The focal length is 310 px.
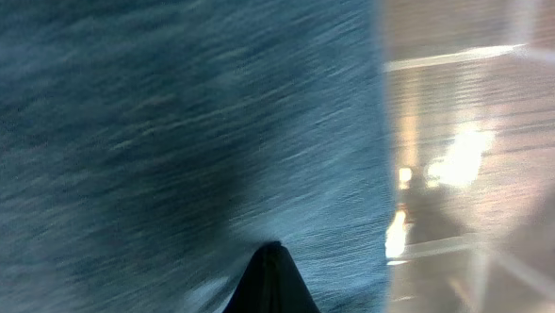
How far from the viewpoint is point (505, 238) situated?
0.183 metres

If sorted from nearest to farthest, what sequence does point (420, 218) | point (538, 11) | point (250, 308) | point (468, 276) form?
point (250, 308) → point (538, 11) → point (420, 218) → point (468, 276)

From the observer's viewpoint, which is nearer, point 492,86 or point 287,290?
point 287,290

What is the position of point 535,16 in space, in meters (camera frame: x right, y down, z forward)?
(0.116, -0.063, 0.137)

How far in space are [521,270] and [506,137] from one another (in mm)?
98

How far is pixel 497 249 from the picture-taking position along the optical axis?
18.5 centimetres

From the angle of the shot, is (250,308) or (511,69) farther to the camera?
(511,69)

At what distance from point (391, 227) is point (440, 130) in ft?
0.191

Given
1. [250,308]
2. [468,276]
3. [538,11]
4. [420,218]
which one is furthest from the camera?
[468,276]

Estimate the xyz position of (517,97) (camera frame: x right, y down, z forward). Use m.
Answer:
(0.118, -0.029, 0.150)

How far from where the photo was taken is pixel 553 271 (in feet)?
0.651

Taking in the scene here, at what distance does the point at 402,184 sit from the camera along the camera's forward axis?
0.526ft

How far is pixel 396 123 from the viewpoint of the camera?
0.147 metres

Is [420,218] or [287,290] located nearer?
[287,290]

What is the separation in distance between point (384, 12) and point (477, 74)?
0.055 meters

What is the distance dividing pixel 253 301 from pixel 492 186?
16.2 centimetres

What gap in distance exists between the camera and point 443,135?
0.153 metres

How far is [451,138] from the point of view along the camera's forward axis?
0.154 meters

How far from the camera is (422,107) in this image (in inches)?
5.74

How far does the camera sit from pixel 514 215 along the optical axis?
177 millimetres

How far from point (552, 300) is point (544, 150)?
0.391 feet

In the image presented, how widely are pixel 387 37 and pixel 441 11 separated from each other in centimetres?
2.5

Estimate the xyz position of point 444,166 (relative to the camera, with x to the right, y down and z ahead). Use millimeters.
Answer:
(87, 5, 159)
